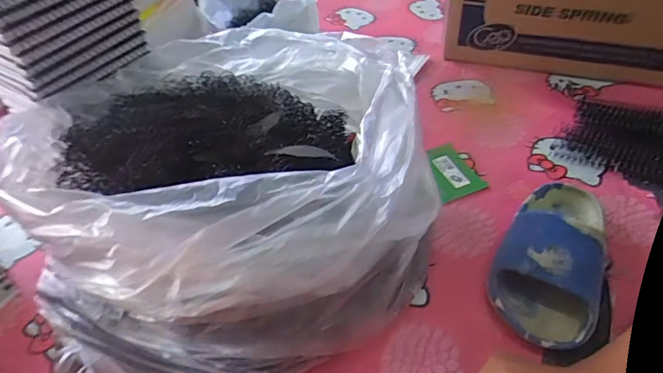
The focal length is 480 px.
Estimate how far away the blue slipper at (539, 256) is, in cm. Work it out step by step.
Opposite edges: (549, 183), (549, 349)
Real span across the view ~ 14.3 cm
Span in the image = 349 - 183 = 166 px
Distance = focal length * real span / span in the image = 480 * 14.3 / 166 = 41.3 cm
